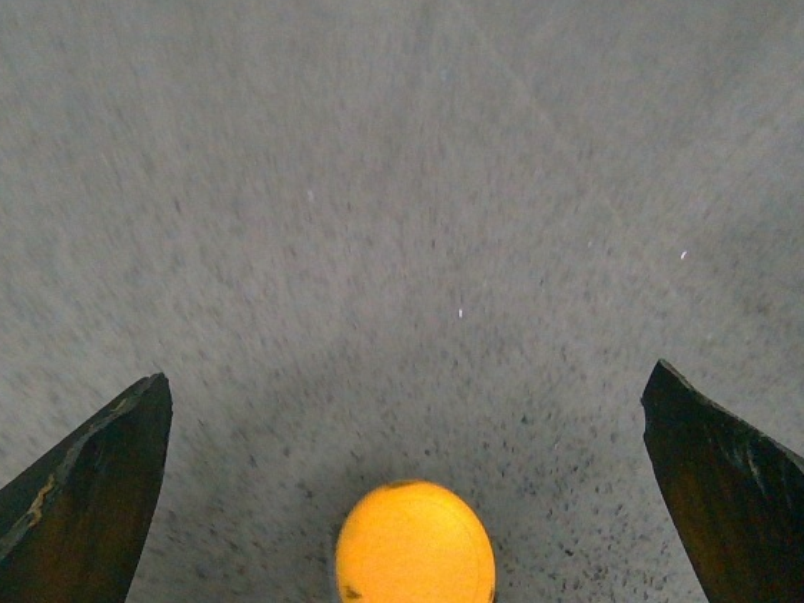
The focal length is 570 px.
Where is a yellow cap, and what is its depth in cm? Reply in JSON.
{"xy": [411, 546], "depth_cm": 11.4}
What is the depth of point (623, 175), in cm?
31.9
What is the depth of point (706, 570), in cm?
8.4
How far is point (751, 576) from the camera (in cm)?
7.6
